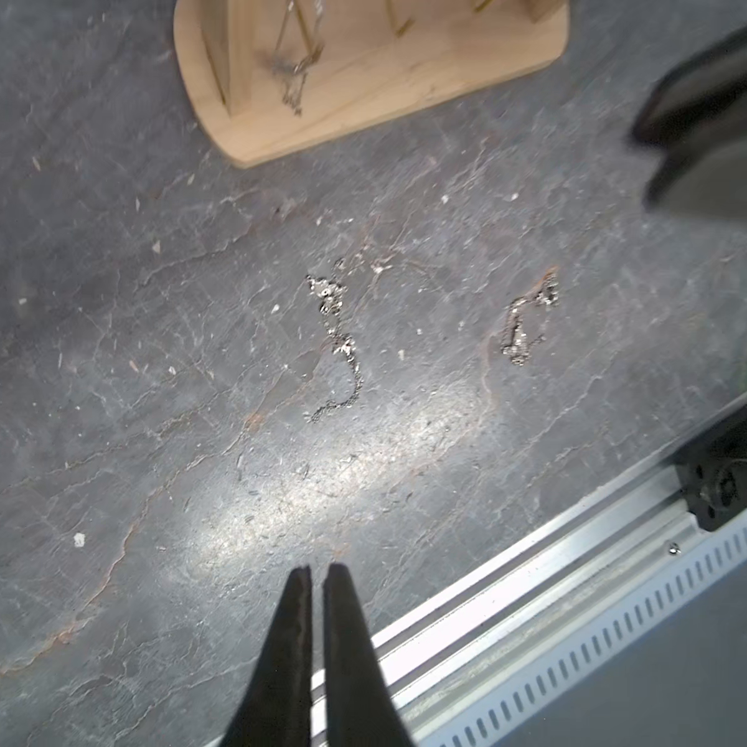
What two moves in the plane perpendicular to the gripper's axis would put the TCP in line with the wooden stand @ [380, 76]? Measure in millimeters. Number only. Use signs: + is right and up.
[38, 118]
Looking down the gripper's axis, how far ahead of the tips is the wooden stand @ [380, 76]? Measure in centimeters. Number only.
23.6
